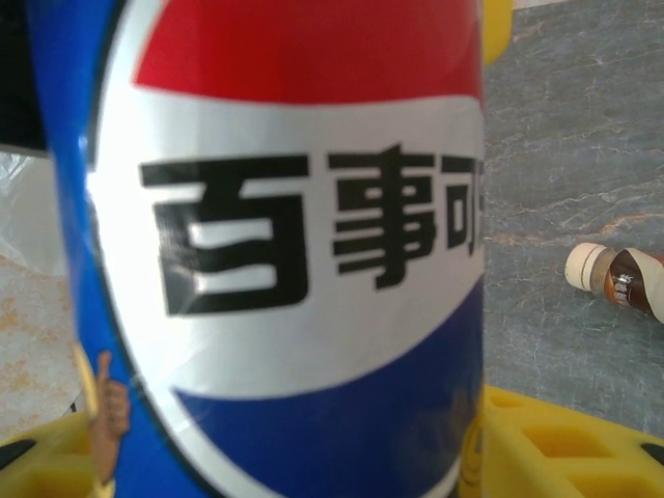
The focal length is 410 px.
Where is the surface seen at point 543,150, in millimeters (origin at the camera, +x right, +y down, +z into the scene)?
(189, -87, 369)

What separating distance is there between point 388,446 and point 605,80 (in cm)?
43.6

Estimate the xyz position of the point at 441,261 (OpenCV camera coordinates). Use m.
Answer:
(0.016, 0.002, 0.061)

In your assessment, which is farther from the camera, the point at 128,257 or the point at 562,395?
the point at 562,395

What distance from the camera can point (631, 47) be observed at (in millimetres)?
375

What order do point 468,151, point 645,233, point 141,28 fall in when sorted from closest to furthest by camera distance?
point 141,28 < point 468,151 < point 645,233

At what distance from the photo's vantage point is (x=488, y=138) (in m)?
0.414

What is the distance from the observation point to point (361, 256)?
54 millimetres

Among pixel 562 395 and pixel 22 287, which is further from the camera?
pixel 22 287

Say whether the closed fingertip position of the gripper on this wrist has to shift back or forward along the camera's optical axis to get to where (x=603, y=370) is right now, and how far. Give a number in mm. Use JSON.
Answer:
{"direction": "forward", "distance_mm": 163}

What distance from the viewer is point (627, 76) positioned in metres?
0.360

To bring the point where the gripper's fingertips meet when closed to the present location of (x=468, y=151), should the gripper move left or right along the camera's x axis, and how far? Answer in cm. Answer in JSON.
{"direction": "right", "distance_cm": 2.1}

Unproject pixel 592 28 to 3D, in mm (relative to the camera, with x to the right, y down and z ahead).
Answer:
(264, -223, 413)

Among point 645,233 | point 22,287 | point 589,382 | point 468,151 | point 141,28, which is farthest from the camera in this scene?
point 22,287

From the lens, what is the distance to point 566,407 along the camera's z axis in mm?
257

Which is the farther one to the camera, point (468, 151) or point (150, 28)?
point (468, 151)

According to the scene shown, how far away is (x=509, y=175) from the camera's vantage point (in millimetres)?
375

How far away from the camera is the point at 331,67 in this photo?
49 millimetres

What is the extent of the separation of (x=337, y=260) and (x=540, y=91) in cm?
44.2

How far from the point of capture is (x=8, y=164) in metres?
0.280

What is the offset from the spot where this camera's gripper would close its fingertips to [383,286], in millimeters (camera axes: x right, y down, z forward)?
(6, -30, -38)

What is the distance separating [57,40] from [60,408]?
723mm

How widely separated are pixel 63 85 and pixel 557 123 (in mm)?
417

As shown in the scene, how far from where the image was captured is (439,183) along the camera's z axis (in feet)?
0.199

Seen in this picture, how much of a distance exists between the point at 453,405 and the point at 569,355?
0.834ft

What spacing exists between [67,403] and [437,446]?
71.9 centimetres

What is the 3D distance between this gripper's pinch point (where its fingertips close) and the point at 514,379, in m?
0.234
